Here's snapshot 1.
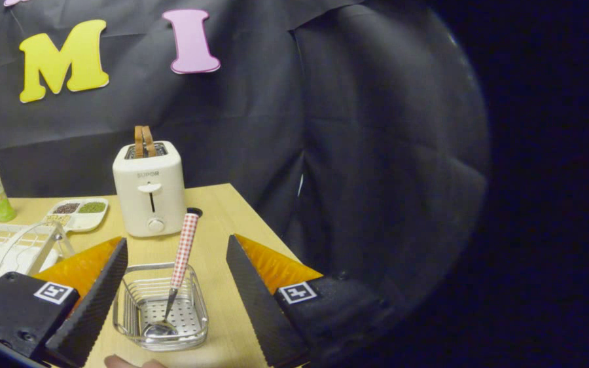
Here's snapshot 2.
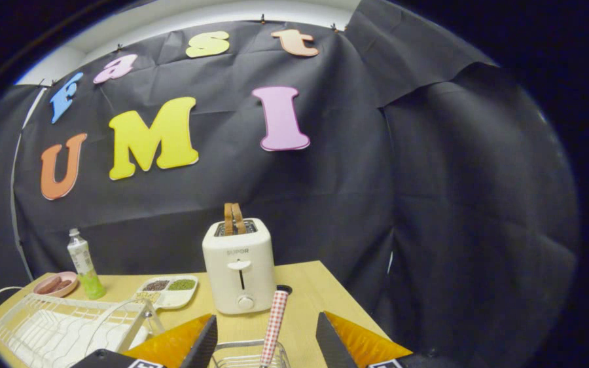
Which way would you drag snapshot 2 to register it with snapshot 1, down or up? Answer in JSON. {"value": "up"}
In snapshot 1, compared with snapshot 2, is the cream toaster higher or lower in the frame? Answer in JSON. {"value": "higher"}
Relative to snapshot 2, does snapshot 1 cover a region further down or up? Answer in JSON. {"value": "down"}
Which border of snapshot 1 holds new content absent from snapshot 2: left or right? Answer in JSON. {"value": "right"}
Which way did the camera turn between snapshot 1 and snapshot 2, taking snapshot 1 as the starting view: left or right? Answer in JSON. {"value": "left"}
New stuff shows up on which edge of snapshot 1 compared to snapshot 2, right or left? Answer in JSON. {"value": "right"}
